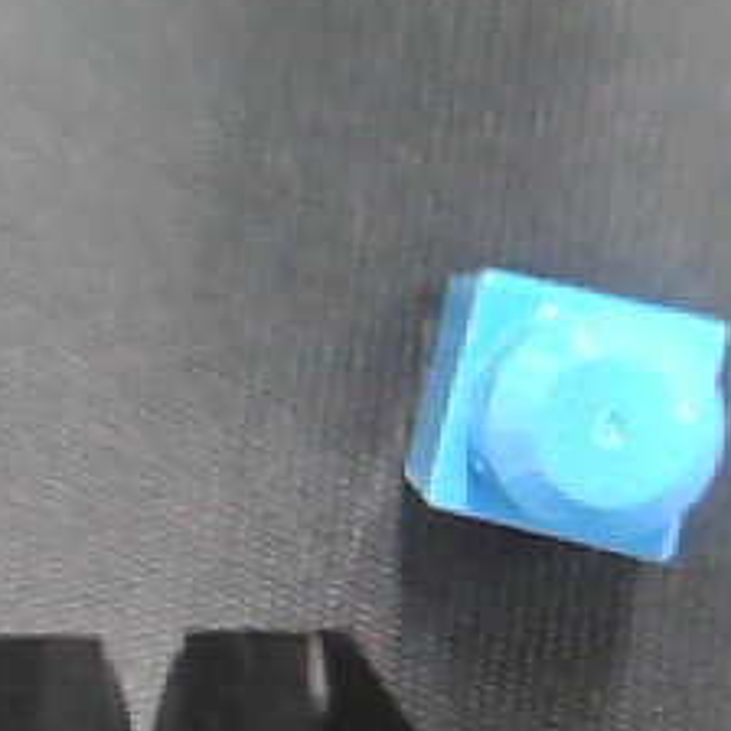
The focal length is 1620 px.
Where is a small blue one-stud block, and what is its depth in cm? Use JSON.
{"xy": [572, 416], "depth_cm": 19.9}
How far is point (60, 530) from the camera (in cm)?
23.6
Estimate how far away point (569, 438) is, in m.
0.20
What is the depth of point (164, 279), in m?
0.24
